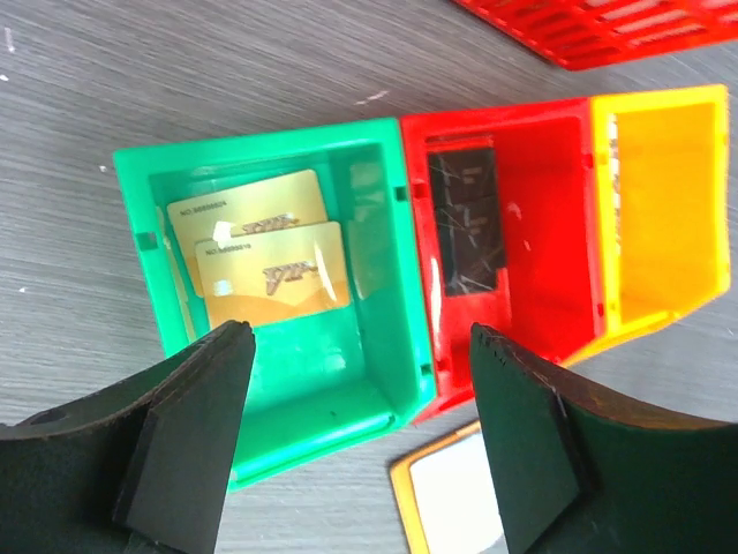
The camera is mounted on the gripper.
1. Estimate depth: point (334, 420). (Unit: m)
It's 0.26 metres away.
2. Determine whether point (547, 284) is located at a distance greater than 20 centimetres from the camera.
yes
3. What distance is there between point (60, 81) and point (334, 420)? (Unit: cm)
They're about 23 centimetres apart.
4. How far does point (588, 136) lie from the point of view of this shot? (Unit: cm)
That's 25 centimetres.
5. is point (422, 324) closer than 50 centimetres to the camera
yes
